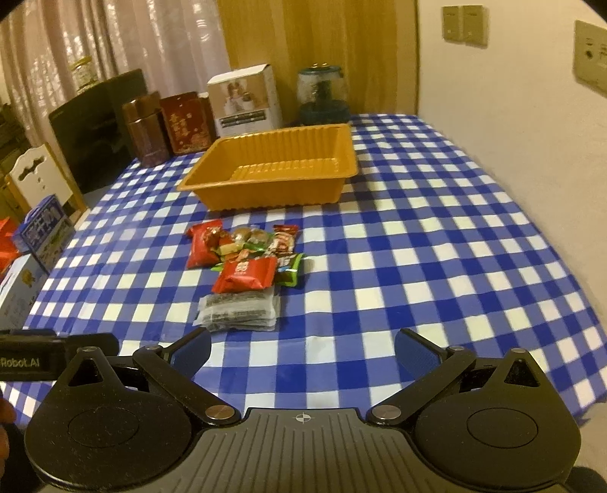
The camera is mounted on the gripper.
I'm trying to tell which is farther from the camera, the surface at (226, 289) or the surface at (518, 173).
Answer: the surface at (518, 173)
What is the range offset of the surface at (187, 36) behind the surface at (253, 292)?
Answer: 0.805 m
Please tell me the depth of the surface at (528, 181) as seen from the camera.
Answer: 0.342 m
Can you estimate how far the surface at (543, 223) is from the surface at (207, 54)?
Answer: 1.647 m
Please tell me the depth of the surface at (543, 223) as seen from the camera.
Answer: 0.324 m
How far does the surface at (207, 54) lie from the point of view of this shot?
Answer: 1.184 m
What distance separates the surface at (226, 289) from the surface at (528, 181)?
Answer: 0.484 m
